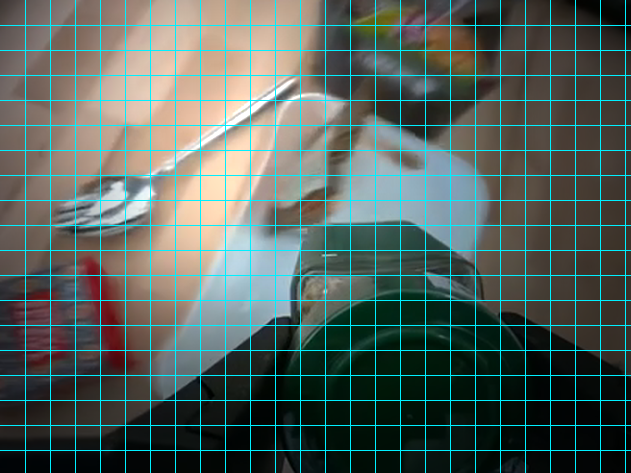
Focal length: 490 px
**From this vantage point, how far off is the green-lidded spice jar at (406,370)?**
approx. 7.9 cm

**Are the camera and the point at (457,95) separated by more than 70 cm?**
no

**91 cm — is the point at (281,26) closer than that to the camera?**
yes

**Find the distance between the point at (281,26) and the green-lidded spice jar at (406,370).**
approx. 38.5 cm

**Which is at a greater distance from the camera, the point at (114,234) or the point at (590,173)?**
the point at (590,173)

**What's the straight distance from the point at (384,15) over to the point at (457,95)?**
approx. 7.3 cm

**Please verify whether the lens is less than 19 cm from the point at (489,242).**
no

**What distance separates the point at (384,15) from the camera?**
approx. 32.5 cm

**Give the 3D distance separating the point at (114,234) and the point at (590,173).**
approx. 39.9 cm

